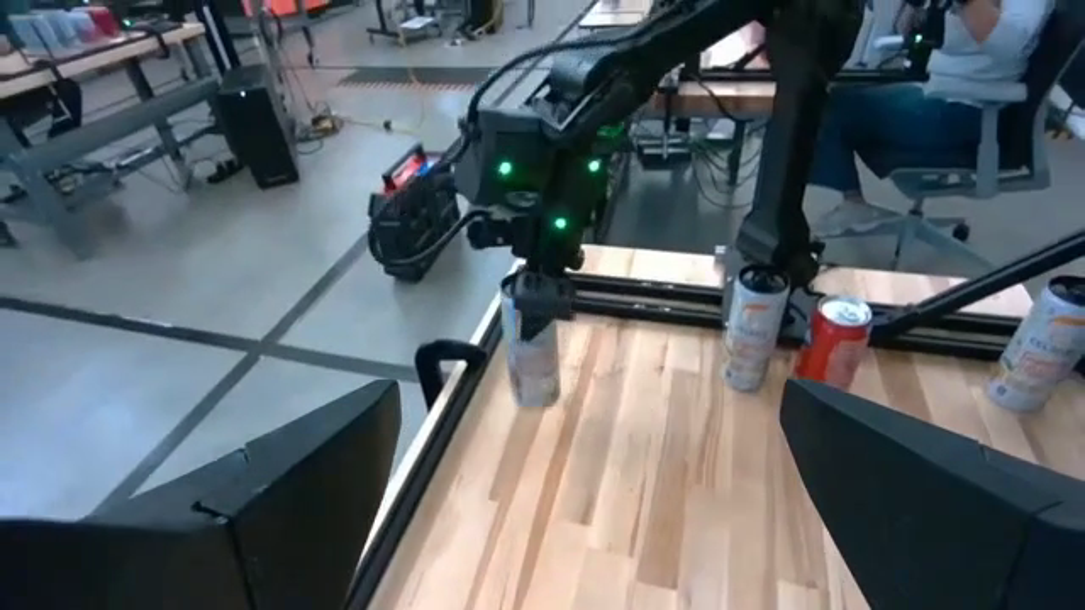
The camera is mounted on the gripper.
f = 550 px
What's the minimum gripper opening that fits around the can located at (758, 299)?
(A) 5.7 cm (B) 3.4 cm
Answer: A
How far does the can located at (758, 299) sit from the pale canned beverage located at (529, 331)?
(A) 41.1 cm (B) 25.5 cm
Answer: B
